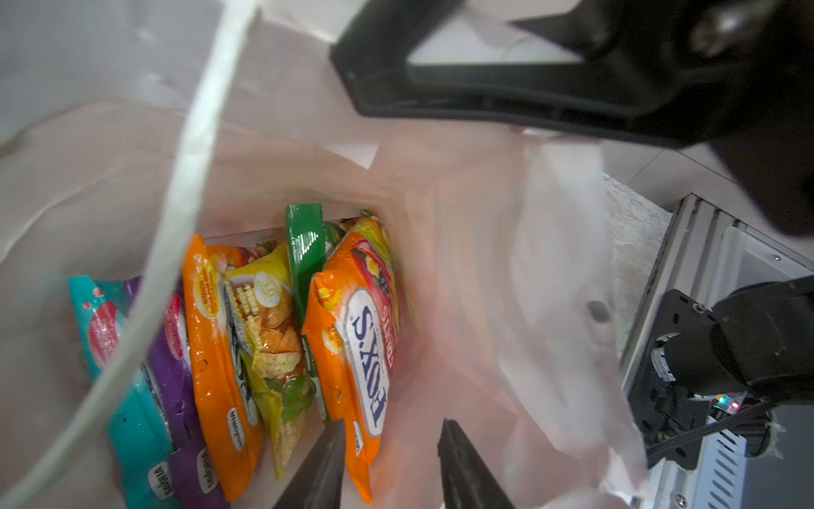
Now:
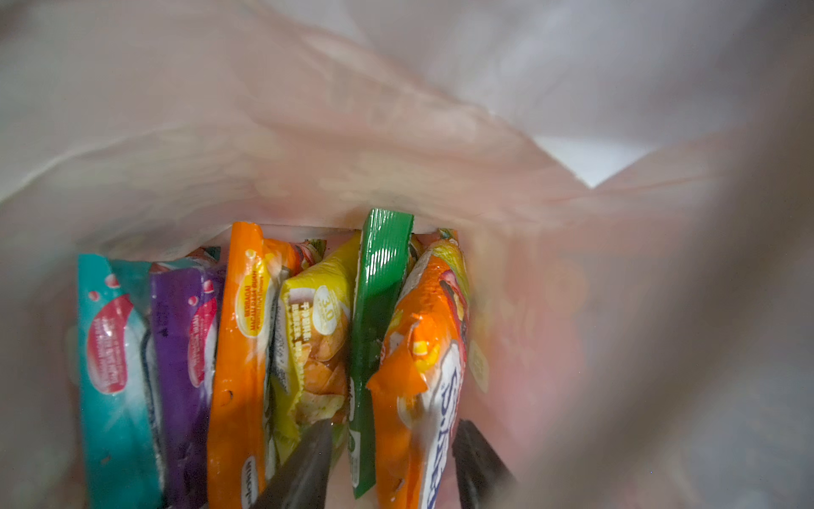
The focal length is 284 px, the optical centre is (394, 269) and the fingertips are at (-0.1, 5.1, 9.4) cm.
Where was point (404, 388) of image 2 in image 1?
[321, 324]
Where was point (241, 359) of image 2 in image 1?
[208, 335]
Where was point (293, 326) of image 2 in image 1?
[241, 304]
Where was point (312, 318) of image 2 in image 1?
[256, 296]
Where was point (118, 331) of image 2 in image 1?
[111, 327]
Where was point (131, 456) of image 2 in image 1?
[141, 416]
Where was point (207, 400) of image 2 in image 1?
[189, 369]
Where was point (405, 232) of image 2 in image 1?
[317, 218]
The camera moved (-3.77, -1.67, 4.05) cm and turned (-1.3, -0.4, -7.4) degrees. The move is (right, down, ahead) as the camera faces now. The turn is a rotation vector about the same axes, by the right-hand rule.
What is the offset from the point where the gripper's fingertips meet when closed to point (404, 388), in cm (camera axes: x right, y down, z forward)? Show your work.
Match in image 1: (321, 324)
Lens distortion: small
Without the rotation = (321, 324) rotated by (1.3, 0.4, 7.4) degrees = (317, 308)
Disparity in x = 317 - 404 = -87 px
Pixels from centre = 317 - 394 = -77 px
Depth = (focal length × move right - pixels from centre × move ahead) / disparity = (284 × (-3.77) - (-77) × 4.05) / (-87) = (-1070.68 - (-311.85)) / (-87) = -758.83 / (-87) = 8.7 cm
Right of the camera ≈ 0.3 cm
Down from the camera ≈ 3.4 cm
Offset = (right, down, depth) - fingertips = (0.3, 3.4, 8.7) - (-0.1, 5.1, 9.4) = (0.4, -1.7, -0.7) cm
Would closing now pinch that exact spot? no
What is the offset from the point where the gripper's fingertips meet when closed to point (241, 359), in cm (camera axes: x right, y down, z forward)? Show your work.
Match in image 1: (208, 335)
Lens distortion: small
Without the rotation = (208, 335) rotated by (1.3, 0.4, 7.4) degrees = (205, 304)
Disparity in y = 304 - 359 = -55 px
Pixels from centre = 304 - 269 = 35 px
Depth = (focal length × move down - pixels from centre × move ahead) / disparity = (284 × (-1.67) - 35 × 4.05) / (-55) = (-474.28 - 141.75) / (-55) = -616.03 / (-55) = 11.2 cm
Right of the camera ≈ -6.0 cm
Down from the camera ≈ 3.3 cm
Offset = (right, down, depth) - fingertips = (-6.0, 3.3, 11.2) - (-0.1, 5.1, 9.4) = (-5.9, -1.8, 1.8) cm
Would closing now pinch that exact spot? no
